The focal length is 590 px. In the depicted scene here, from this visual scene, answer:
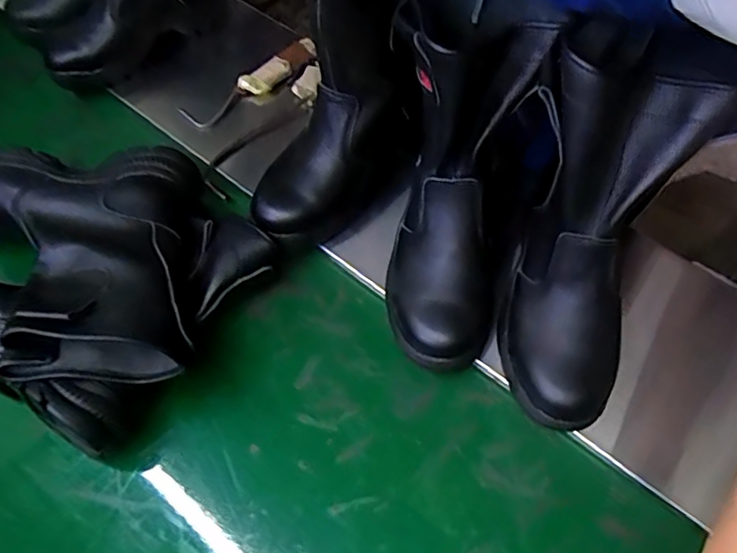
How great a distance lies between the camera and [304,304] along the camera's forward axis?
2.192ft

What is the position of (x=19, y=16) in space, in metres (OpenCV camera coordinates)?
(-0.479, -0.359, 0.829)

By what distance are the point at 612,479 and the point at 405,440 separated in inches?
7.93

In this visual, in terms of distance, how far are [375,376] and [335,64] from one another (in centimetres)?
31.4

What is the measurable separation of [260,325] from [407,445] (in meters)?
0.203

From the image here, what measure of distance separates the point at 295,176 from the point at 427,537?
1.281ft

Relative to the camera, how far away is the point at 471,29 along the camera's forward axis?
21.03 inches

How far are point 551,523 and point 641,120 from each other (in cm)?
36.8

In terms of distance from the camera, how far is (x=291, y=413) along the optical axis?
0.612 meters

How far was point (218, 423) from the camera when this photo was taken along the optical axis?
61.2 cm

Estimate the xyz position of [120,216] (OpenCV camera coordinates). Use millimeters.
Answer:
(-256, -63, 627)

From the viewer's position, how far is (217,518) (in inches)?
22.49

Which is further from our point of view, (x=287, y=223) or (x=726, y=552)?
(x=287, y=223)

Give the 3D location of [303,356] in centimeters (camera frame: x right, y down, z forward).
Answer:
(-6.9, 8.5, 64.3)

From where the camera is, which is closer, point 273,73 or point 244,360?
point 244,360

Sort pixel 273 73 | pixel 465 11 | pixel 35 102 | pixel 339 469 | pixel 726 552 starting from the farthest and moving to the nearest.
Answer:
pixel 35 102 → pixel 273 73 → pixel 339 469 → pixel 465 11 → pixel 726 552

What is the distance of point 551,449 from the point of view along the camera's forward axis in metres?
0.571

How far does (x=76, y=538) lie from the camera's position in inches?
22.55

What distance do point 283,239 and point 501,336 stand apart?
253mm

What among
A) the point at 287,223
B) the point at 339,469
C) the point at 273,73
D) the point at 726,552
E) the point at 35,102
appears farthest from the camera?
the point at 35,102

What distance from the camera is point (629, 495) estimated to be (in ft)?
1.802

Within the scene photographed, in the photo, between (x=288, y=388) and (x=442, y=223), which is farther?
(x=288, y=388)

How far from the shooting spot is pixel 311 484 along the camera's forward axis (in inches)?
22.67
